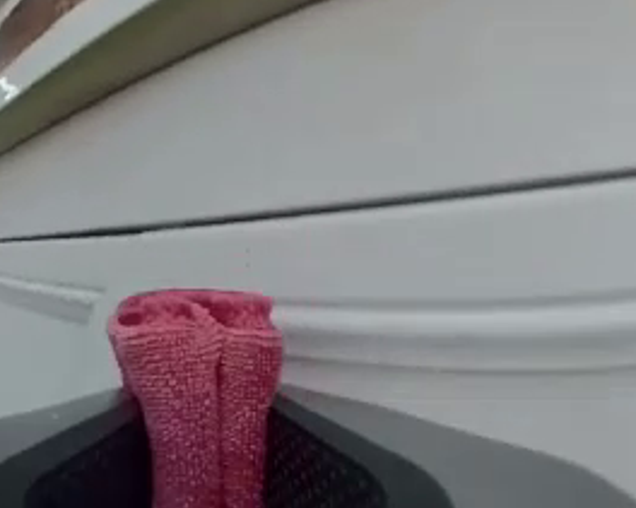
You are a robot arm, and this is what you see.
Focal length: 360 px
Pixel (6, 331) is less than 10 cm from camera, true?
No.

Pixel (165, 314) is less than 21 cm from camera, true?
Yes.

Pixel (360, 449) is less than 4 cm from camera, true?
No.

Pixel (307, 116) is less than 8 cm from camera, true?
No.

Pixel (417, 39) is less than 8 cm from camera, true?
No.

